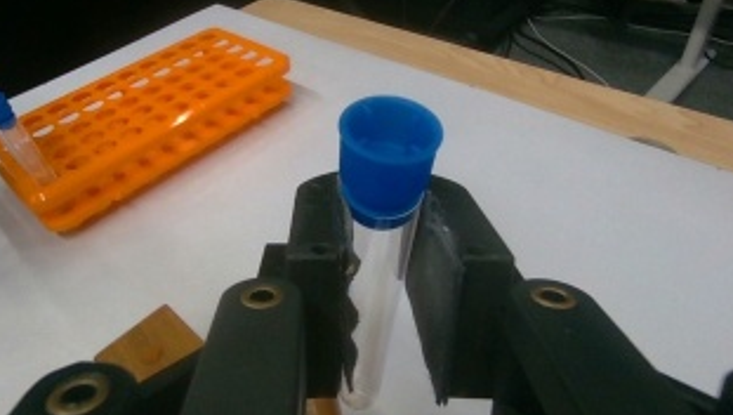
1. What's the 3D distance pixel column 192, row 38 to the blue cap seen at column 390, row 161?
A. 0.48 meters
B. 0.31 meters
A
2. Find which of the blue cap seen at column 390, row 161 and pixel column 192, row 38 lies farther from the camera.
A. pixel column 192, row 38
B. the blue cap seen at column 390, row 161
A
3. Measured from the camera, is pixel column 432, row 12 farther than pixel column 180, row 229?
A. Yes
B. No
A
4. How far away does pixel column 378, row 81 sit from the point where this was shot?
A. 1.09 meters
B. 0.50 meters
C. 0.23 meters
B
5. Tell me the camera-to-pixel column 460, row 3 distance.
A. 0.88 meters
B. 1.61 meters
B
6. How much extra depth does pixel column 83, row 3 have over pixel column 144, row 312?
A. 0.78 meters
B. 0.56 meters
A
